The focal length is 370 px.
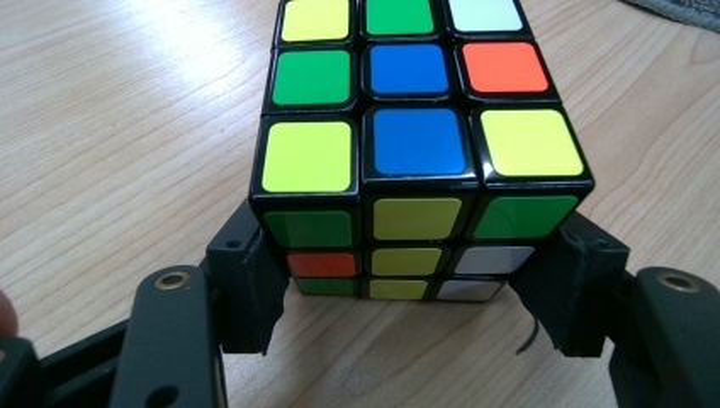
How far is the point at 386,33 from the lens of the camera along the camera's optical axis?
7.4 cm

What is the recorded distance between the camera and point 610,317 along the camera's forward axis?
0.07 metres

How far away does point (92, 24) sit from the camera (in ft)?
0.59

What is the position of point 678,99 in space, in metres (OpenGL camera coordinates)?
(0.124, 0.041, -0.142)

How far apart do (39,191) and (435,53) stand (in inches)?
5.67

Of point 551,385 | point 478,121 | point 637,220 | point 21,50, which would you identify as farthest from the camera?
point 21,50

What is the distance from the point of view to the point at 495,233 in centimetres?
6.8

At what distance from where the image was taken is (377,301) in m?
0.11

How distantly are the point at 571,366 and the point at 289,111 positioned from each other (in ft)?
0.31

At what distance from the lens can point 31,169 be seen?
136mm

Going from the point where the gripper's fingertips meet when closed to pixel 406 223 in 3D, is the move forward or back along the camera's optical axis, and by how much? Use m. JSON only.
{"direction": "back", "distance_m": 0.046}

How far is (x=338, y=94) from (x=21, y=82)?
0.17 metres

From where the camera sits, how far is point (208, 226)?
0.12 metres

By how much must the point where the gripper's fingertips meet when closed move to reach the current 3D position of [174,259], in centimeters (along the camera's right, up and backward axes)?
(-6.8, -1.5, -0.4)

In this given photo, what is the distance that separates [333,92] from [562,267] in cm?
5.5

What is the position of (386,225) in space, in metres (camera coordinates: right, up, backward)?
(0.005, -0.004, -0.066)

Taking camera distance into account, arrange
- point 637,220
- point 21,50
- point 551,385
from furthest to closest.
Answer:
point 21,50 → point 637,220 → point 551,385

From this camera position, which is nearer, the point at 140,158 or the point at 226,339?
the point at 226,339

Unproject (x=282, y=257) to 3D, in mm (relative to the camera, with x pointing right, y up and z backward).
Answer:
(-16, -11, -78)

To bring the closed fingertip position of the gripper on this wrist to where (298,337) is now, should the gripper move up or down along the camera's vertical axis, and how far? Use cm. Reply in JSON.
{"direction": "down", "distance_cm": 3.5}

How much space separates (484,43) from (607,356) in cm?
8.6

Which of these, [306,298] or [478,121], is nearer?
[478,121]

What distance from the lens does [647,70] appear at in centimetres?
15.1

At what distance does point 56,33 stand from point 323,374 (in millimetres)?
205

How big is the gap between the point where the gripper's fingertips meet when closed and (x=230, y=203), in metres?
0.06

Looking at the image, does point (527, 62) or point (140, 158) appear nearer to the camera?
point (527, 62)

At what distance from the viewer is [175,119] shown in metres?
0.15
